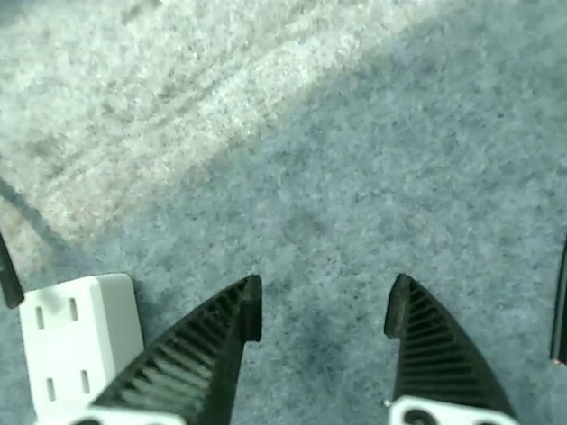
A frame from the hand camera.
Range to the spot at pixel (x=534, y=131), in m? Answer: approximately 0.13 metres
Quick one: depth of the spot at pixel (x=231, y=76), in m? Answer: approximately 0.14 metres
Give the depth of the spot at pixel (x=350, y=107) relative to the camera. [m] Answer: approximately 0.14 metres
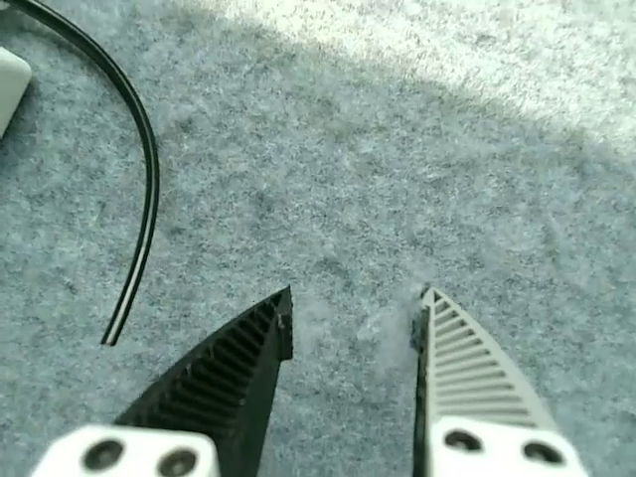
Range to the spot at pixel (x=174, y=114), in m? Answer: approximately 0.15 metres
Quick one: depth of the spot at pixel (x=235, y=225), in m? Answer: approximately 0.15 metres
Give the depth of the spot at pixel (x=250, y=257) relative to the camera. [m] Answer: approximately 0.15 metres
